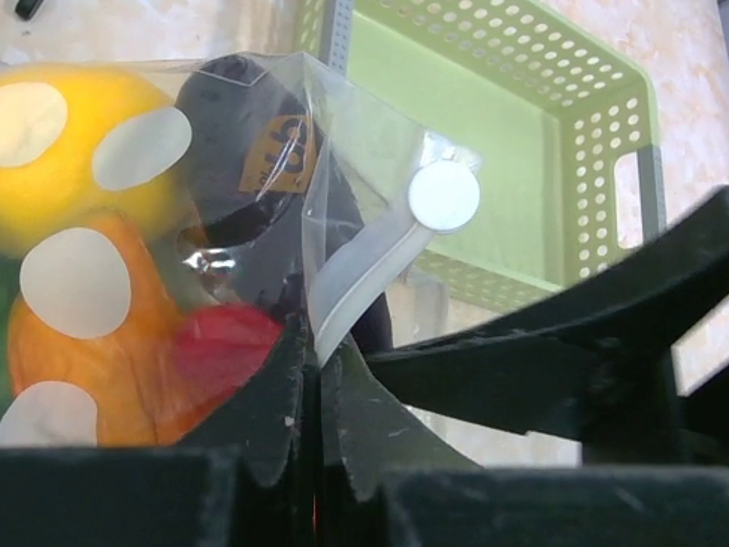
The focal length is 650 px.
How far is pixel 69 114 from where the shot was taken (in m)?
0.18

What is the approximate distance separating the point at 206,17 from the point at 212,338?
29.5 centimetres

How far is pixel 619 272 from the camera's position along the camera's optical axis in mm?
173

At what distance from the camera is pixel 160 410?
15.4 cm

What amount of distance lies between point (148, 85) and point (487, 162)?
0.37 meters

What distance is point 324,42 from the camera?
338 millimetres

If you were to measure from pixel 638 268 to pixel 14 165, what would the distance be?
168 millimetres

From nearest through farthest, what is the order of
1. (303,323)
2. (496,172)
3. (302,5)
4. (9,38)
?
(303,323), (9,38), (302,5), (496,172)

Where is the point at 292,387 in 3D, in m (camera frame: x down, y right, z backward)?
(0.017, -0.011, -0.099)

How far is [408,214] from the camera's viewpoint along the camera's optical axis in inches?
5.67

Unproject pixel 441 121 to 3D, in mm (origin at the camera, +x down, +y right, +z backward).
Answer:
(-115, 57, -491)

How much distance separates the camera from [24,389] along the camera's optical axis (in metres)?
0.16

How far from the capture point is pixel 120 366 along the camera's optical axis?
15.7cm

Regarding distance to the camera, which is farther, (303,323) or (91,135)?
(91,135)

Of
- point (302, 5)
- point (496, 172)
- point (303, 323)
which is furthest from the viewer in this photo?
point (496, 172)

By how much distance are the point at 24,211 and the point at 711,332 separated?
666 mm

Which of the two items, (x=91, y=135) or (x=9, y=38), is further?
(x=9, y=38)

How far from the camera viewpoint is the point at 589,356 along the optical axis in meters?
0.18

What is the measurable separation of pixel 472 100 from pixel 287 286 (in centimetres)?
40.2

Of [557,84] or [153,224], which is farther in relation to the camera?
[557,84]

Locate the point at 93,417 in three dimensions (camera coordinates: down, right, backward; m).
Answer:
(0.035, -0.066, -0.153)

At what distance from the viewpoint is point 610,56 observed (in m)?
0.50
